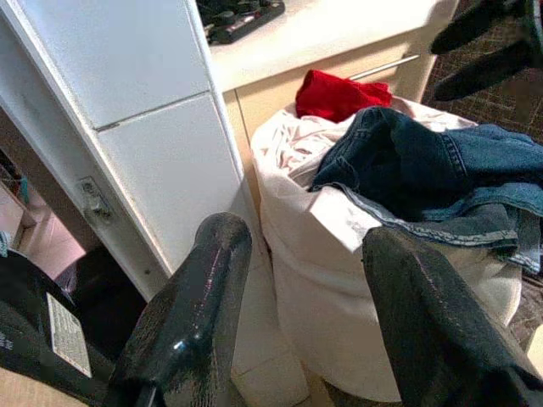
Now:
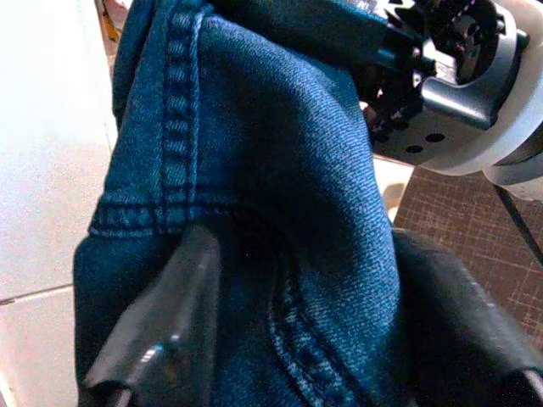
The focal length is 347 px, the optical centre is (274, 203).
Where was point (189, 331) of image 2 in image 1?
on the gripper
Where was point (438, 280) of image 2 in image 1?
on the gripper
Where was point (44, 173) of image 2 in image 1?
out of view
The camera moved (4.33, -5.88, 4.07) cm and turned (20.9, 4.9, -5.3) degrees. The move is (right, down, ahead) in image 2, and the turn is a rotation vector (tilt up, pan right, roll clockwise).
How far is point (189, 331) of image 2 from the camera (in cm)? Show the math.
Match in image 1: it moves with the camera, so can't triangulate
Depth ≈ 6.2 cm
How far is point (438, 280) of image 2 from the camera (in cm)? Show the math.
Match in image 1: it moves with the camera, so can't triangulate
Depth ≈ 6.8 cm
